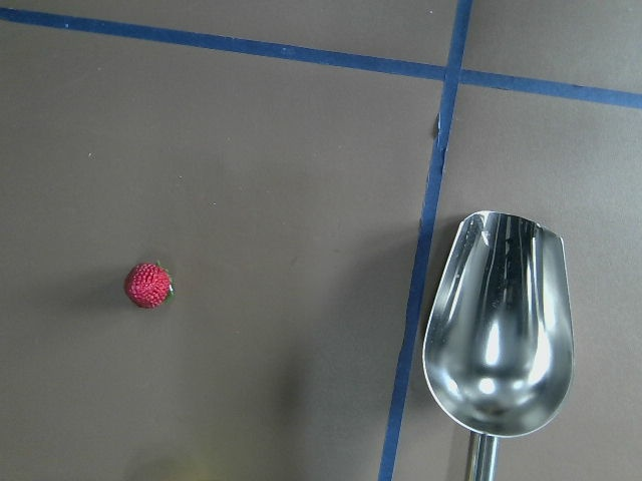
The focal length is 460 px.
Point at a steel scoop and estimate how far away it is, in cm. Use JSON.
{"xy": [498, 321], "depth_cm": 31.7}
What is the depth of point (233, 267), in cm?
34.7
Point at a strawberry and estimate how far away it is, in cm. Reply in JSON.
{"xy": [149, 284], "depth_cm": 32.5}
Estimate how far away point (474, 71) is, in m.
0.330
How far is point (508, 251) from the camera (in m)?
0.322
